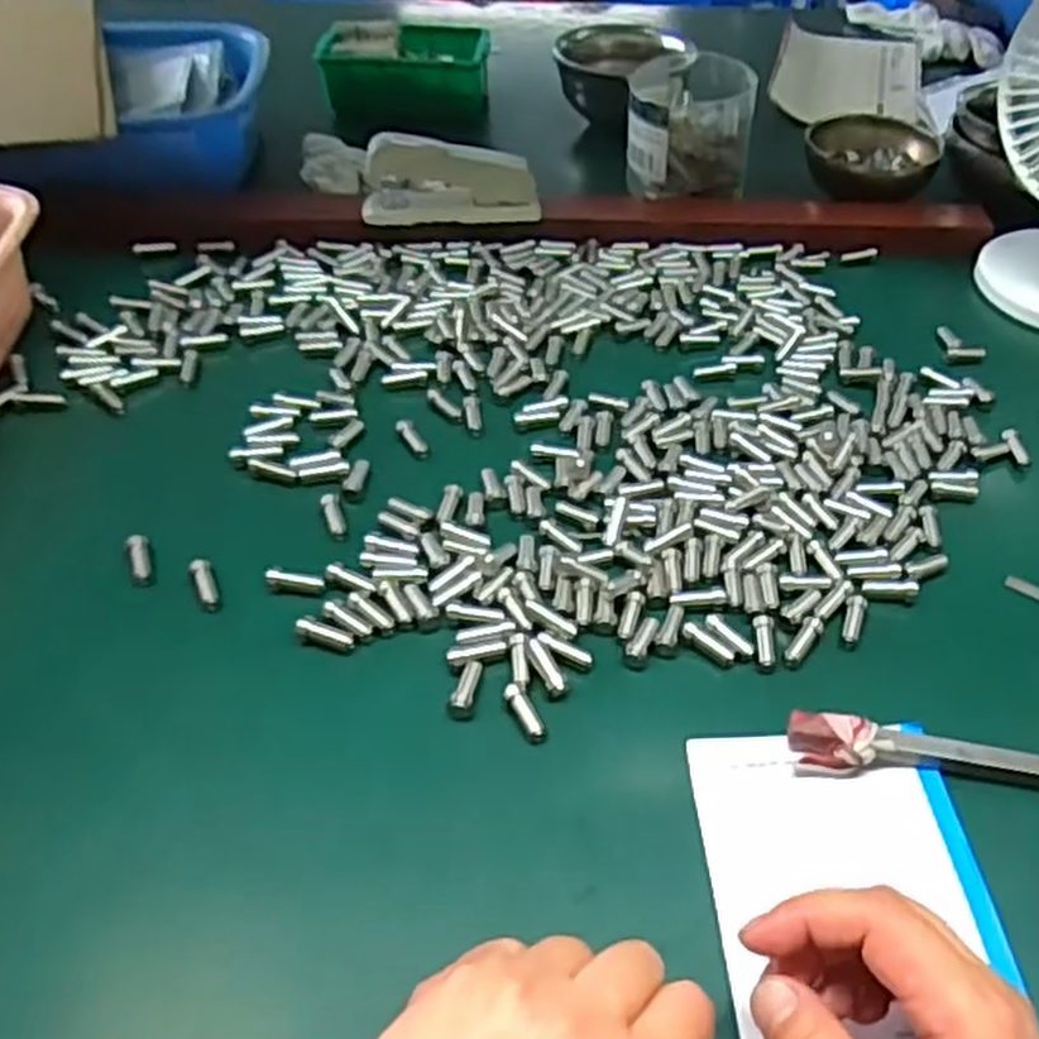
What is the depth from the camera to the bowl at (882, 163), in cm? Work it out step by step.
Opposite edges: (806, 157), (942, 157)
Real size parallel to the image plane ≈ 11.6 cm
Size in the image = 942 - 806 = 136 px
Focal length ≈ 970 px
Depth = focal length · real size / size in the image = 970 · 11.6 / 136 = 82.7 cm
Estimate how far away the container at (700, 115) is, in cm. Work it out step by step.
Opposite edges: (697, 51), (697, 196)
Real size parallel to the image plane ≈ 12.0 cm
Size in the image = 196 - 51 = 145 px
Depth = focal length · real size / size in the image = 970 · 12.0 / 145 = 80.3 cm
